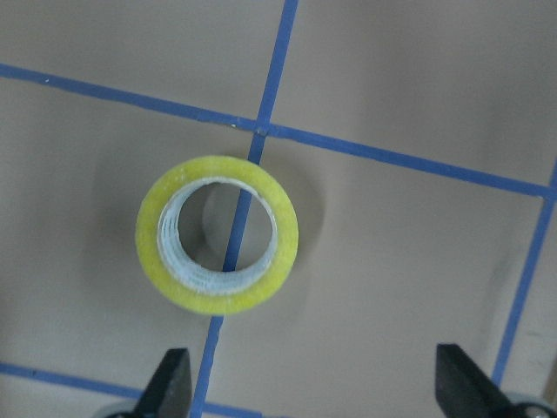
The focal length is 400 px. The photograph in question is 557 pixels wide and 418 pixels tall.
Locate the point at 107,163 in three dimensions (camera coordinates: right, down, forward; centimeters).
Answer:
(-13.5, -3.7, 31.7)

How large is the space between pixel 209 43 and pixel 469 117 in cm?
21.1

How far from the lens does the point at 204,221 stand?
1.063 feet

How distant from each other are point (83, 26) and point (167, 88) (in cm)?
7.7

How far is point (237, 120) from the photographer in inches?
12.37

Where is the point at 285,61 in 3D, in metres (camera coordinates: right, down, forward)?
(0.005, -0.115, 0.311)

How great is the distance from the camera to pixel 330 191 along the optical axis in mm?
322

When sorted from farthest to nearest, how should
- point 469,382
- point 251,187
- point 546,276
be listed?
point 546,276, point 251,187, point 469,382

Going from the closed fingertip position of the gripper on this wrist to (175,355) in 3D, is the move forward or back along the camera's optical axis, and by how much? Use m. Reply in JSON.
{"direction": "back", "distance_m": 0.022}

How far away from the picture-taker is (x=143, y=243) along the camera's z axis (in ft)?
0.905

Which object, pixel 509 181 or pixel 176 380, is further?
pixel 509 181

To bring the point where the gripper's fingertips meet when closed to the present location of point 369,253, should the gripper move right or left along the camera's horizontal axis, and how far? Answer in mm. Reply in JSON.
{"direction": "right", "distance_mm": 61}

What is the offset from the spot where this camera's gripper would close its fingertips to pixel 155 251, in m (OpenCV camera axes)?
(-0.097, -0.030, 0.116)

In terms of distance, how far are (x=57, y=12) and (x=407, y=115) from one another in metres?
0.279

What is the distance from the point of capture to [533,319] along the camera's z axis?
1.105 feet

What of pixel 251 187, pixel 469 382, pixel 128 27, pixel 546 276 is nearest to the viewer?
pixel 469 382

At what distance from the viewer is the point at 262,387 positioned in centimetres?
33.8

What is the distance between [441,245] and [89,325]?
29.6cm

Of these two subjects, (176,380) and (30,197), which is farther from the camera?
(30,197)

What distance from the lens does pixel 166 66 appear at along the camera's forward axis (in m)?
0.309

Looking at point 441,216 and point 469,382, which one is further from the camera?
point 441,216

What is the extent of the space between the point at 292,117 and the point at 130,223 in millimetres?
154

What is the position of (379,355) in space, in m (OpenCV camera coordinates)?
(0.084, 0.121, 0.337)

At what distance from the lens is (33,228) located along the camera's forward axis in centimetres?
32.3

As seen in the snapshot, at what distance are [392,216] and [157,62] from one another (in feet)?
0.720

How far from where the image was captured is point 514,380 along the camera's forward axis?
0.342 m

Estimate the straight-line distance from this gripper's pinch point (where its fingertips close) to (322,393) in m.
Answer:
0.204
